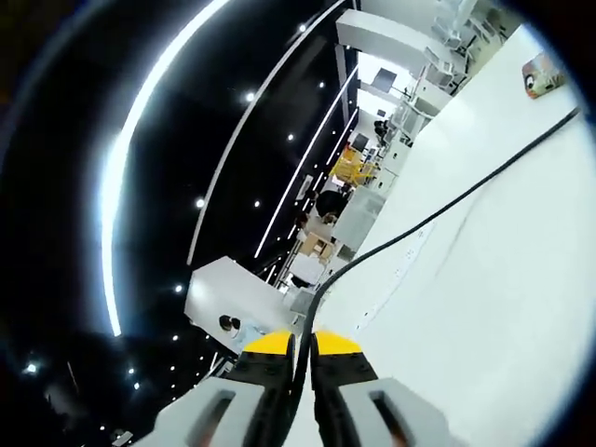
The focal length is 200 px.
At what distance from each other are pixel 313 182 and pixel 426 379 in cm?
550.7

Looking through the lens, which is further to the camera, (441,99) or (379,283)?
(441,99)

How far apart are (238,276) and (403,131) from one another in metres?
3.426

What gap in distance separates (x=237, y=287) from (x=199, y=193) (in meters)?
1.666

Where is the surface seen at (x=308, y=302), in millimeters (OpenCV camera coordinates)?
(99, 859, 2479)

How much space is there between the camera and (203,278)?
9.284ft

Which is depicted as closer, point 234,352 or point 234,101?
point 234,101

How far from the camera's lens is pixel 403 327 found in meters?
0.227

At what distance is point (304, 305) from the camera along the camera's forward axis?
248.9 cm

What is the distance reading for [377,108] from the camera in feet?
15.134

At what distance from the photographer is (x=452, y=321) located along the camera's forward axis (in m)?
0.142

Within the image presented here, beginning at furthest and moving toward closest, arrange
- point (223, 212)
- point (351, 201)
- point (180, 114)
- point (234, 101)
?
point (223, 212) > point (234, 101) > point (180, 114) > point (351, 201)

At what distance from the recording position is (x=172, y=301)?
318.9 centimetres

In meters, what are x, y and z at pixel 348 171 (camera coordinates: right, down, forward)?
(0.642, -0.877, 2.499)

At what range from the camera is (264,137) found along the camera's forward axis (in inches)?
130.77

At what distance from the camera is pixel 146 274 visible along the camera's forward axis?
2361 millimetres

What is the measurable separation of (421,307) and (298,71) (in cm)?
415.5

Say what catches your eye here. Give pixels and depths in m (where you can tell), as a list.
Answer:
- white box [223,300]: 2.766 m
- white table [483,306]
- black data cable [436,215]
